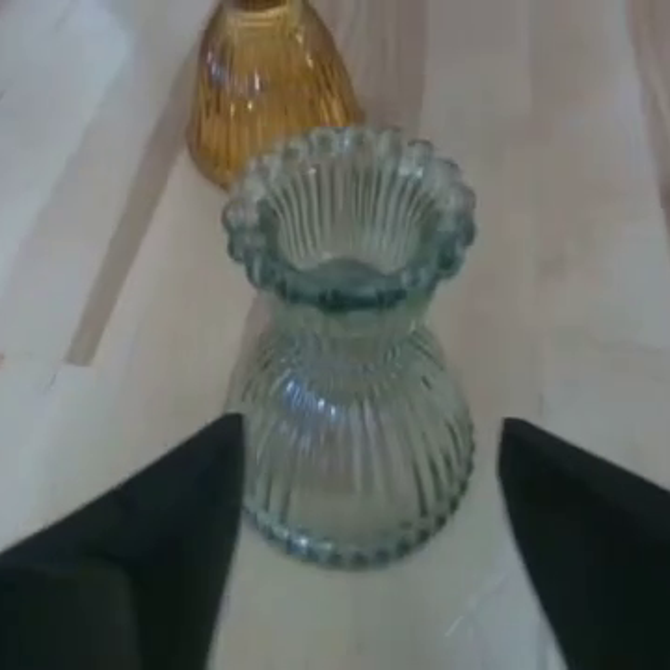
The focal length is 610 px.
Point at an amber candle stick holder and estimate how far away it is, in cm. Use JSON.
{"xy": [272, 77], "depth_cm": 19.8}
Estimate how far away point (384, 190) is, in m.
0.097
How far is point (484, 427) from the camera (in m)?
0.165
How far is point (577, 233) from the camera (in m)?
0.200
